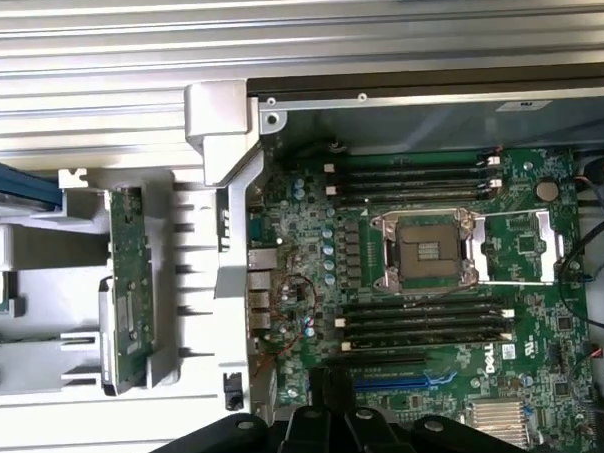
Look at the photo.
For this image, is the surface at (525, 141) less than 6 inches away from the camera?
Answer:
no
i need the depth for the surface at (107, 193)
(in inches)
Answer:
11.6
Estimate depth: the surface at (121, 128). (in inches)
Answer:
15.2
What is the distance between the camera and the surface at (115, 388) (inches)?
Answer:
11.5
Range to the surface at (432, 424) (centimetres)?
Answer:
10.1
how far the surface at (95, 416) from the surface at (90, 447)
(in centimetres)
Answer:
3.0
